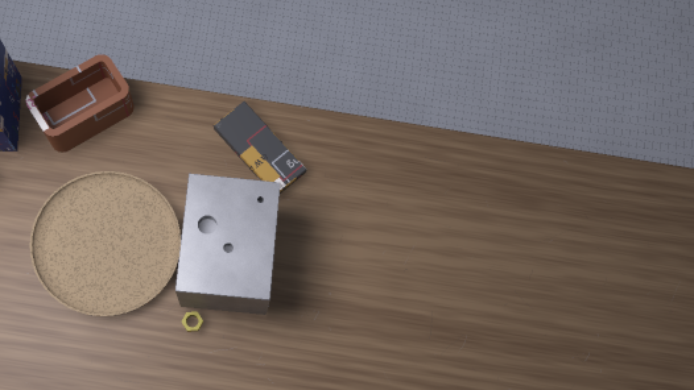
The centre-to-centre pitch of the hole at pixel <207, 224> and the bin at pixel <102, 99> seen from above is 17 cm.
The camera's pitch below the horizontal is 70 deg.
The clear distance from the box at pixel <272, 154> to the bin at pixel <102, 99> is 8 cm.
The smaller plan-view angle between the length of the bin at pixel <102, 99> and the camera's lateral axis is 35 deg.
